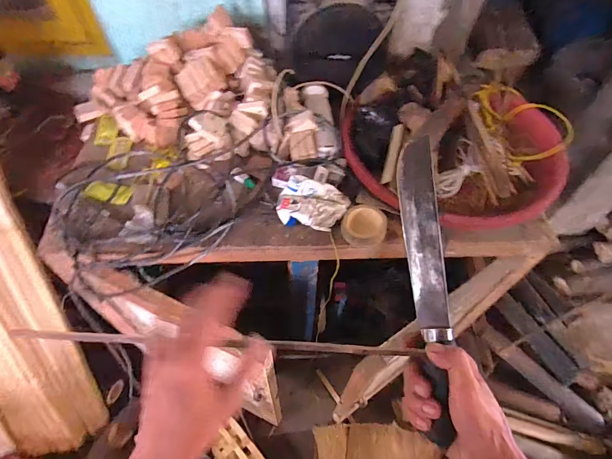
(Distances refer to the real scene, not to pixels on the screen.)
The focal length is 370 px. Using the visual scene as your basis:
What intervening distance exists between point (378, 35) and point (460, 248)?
490mm

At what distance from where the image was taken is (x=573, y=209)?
4.771 feet

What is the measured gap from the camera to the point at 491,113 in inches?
35.11

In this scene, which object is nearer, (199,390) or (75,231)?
(199,390)

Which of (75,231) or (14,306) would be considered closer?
(75,231)

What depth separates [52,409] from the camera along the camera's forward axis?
106.3 centimetres

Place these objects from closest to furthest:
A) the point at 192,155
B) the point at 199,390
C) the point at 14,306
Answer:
the point at 199,390 < the point at 192,155 < the point at 14,306

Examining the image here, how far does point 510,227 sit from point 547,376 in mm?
820

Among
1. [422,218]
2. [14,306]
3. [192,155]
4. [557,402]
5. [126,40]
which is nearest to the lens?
[422,218]

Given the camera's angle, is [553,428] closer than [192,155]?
No

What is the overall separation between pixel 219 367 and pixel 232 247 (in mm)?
383

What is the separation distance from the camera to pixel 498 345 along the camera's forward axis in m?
1.31

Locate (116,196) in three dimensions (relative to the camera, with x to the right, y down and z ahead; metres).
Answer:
(-0.385, -0.067, 0.752)

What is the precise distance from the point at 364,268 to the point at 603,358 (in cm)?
105.9

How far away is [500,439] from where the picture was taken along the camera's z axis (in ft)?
1.06

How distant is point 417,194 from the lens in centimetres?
39.5

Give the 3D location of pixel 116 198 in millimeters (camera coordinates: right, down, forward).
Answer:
(-385, -63, 752)

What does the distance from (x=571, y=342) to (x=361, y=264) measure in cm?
78.7

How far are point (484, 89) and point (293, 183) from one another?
1.882ft

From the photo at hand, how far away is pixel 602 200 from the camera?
1399 millimetres

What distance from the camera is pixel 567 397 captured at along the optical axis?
1.19 m

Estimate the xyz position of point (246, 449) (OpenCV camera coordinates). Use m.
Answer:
(-0.185, 0.680, 1.143)

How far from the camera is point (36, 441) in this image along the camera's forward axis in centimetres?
106.0
